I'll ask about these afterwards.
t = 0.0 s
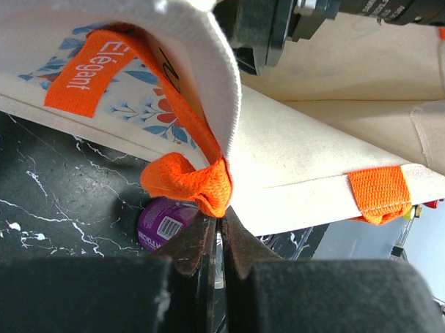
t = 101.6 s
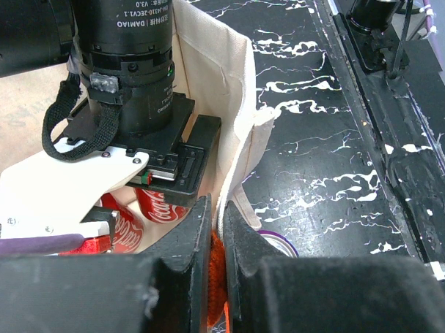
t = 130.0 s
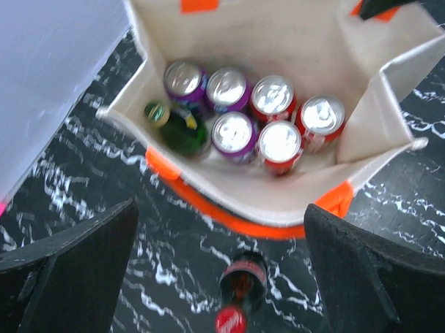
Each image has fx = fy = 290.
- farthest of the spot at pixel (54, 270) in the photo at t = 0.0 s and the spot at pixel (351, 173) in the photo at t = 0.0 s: the spot at pixel (351, 173) in the photo at t = 0.0 s
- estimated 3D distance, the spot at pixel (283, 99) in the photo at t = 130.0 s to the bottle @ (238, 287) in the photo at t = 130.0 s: 24 cm
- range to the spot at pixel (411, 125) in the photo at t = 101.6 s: 40 cm
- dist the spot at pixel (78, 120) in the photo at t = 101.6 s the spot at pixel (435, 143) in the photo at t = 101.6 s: 44 cm
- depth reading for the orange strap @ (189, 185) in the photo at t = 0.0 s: 10 cm
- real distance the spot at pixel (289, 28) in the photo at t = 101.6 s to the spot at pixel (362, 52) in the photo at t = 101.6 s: 12 cm
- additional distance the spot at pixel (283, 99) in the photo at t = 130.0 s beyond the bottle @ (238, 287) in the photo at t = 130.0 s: 8 cm
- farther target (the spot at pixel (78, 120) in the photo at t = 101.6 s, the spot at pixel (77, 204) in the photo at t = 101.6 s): the spot at pixel (78, 120) in the photo at t = 101.6 s
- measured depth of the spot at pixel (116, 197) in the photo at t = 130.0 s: 54 cm
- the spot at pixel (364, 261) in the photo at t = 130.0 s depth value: 8 cm
